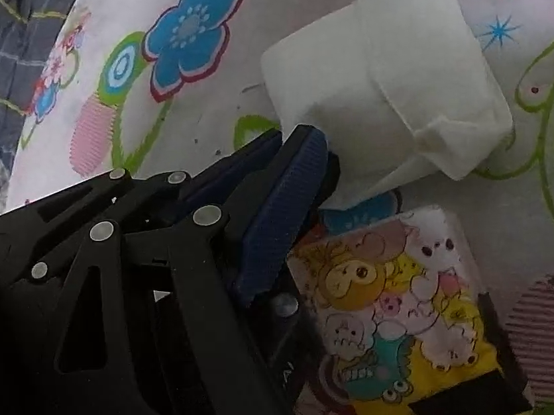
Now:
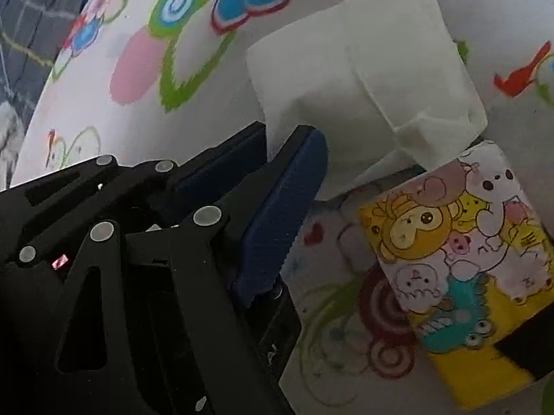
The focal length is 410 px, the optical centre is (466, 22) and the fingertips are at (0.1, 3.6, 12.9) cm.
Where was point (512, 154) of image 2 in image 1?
[454, 222]
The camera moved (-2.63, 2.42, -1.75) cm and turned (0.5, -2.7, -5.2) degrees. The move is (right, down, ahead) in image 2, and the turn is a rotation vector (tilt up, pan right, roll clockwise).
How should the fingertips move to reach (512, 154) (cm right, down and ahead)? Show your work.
Same point in image 1: (454, 222)
Lens distortion: too large to triangulate
Depth by eye ≈ 14.6 cm
Right of the camera ≈ 1.7 cm
Down from the camera ≈ 4.9 cm
Offset = (right, down, depth) - fingertips = (1.7, 4.9, 14.6) - (0.1, 3.6, 12.9) = (1.6, 1.3, 1.7) cm
Would closing now pinch that exact spot? maybe
